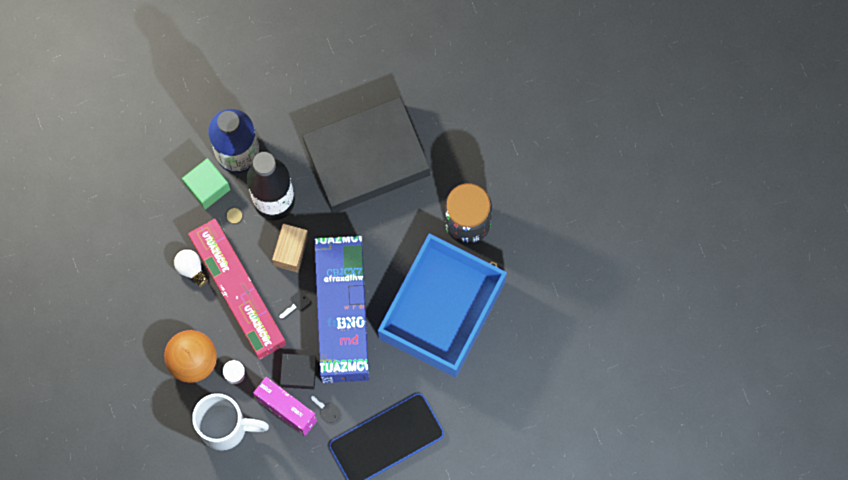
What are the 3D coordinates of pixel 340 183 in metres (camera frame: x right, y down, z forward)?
(-0.120, -0.081, 3.960)

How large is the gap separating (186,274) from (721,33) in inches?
33.78

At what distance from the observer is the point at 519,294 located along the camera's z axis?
13.032ft

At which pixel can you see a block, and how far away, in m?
[298,371], 3.922 m

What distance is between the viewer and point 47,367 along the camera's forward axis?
3.96 metres

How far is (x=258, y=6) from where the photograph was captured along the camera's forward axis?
13.337ft

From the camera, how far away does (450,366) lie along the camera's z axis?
3.88 metres

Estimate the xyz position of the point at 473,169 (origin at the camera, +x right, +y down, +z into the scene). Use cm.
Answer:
(7.2, -10.2, 401.1)

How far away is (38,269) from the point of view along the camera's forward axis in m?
3.98

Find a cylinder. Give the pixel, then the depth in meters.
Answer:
(234, 372), 3.926 meters

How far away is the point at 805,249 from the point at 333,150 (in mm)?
695

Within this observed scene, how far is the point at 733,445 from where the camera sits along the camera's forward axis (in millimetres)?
3924

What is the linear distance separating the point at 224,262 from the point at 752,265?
2.489ft

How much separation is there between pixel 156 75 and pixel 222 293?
0.35 meters

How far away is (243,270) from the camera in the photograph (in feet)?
12.94

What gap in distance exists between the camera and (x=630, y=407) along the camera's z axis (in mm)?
3937
